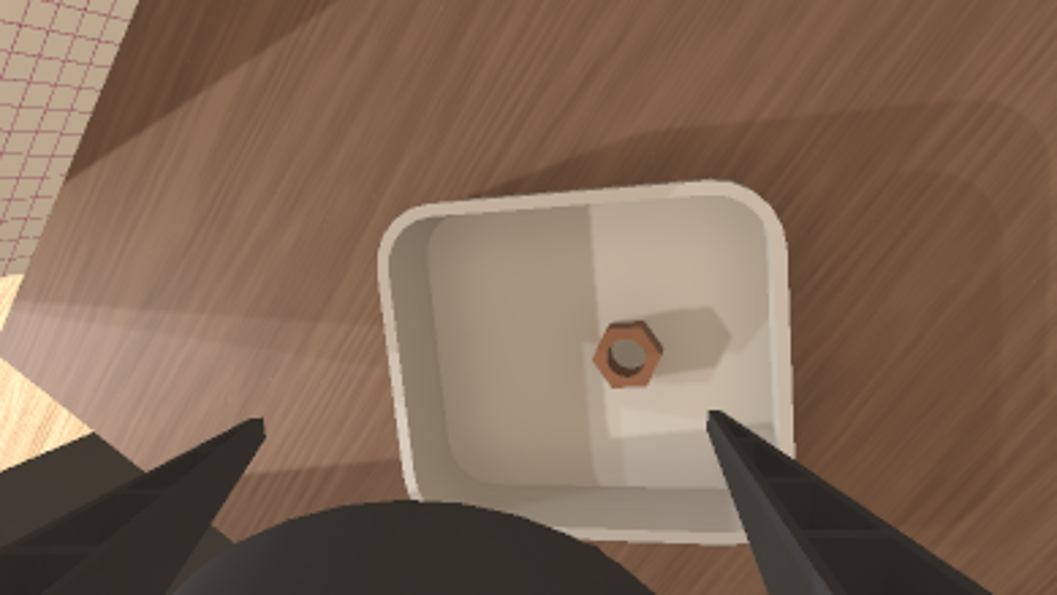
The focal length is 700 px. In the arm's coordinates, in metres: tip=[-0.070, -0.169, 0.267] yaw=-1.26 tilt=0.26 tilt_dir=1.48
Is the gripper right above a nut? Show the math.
Nut: at (620, 370)
Going straight down, the gripper lands at: (644, 251)
Offset right in the picture ~ -0.013 m
Offset up in the picture ~ -0.077 m
Picture right, in the arm's axes = (cos(yaw), sin(yaw)) = (cos(-1.26), sin(-1.26)) = (0.306, -0.952)
Picture up, in the arm's axes = (-sin(yaw), cos(yaw)) = (0.952, 0.306)
Move = offset right * picture right + offset up * picture up = -0.013 * (0.306, -0.952) + (-0.077) * (0.952, 0.306) = (-0.077, -0.011) m
Target = tip + move = (-0.070, -0.169) + (-0.077, -0.011) = (-0.147, -0.180) m
Length of the move = sqrt((-0.077)**2 + (-0.011)**2) = 0.078 m
Lined up (within 0.02 m)? 0.078 >= 0.02, so no
